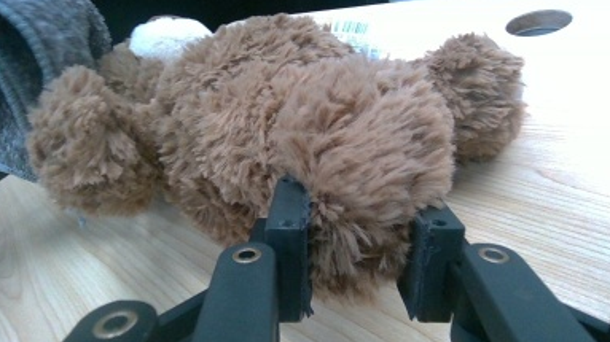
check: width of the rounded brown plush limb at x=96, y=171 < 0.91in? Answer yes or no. No.
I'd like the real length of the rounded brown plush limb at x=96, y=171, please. 3.2in.
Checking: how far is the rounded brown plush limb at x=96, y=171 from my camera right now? 7.2in.
